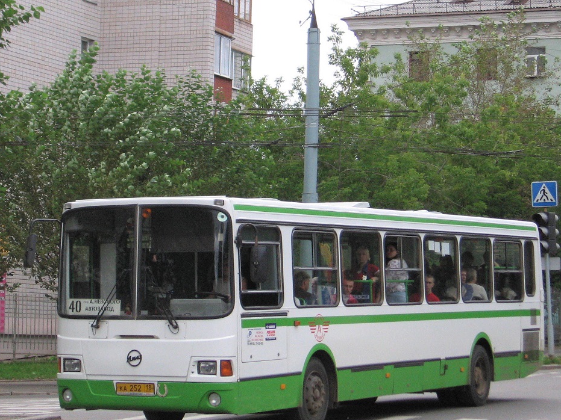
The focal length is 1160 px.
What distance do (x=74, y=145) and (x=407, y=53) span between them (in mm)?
29562

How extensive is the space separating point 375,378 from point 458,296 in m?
2.64

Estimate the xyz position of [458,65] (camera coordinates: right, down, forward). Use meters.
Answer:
(6.75, -5.51, 44.35)

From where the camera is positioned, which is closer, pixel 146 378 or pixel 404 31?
pixel 146 378

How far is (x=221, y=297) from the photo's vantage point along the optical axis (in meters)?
12.2

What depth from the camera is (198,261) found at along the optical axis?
12.4 m

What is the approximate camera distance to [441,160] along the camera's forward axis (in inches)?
1367

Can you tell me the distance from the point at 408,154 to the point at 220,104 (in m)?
5.78

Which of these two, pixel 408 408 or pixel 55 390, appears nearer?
pixel 408 408

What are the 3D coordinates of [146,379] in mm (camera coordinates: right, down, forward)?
(-1428, 1802, 12330)

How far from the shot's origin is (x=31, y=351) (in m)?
29.0

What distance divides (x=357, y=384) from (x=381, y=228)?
6.79 ft

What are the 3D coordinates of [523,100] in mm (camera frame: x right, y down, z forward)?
(9333, -4203, 44911)

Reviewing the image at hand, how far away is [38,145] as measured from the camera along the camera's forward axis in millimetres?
24726

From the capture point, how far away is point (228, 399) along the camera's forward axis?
1202 cm

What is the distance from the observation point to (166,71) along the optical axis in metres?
38.7

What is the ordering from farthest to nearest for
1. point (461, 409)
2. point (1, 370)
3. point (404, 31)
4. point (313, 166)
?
point (404, 31)
point (1, 370)
point (313, 166)
point (461, 409)

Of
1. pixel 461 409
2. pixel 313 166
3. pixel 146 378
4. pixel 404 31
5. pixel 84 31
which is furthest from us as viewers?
pixel 404 31

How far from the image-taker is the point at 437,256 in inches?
641

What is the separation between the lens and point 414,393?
1631cm

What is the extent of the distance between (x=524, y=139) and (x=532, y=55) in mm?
18333

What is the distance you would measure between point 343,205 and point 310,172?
282 inches

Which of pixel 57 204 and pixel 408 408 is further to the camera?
pixel 57 204
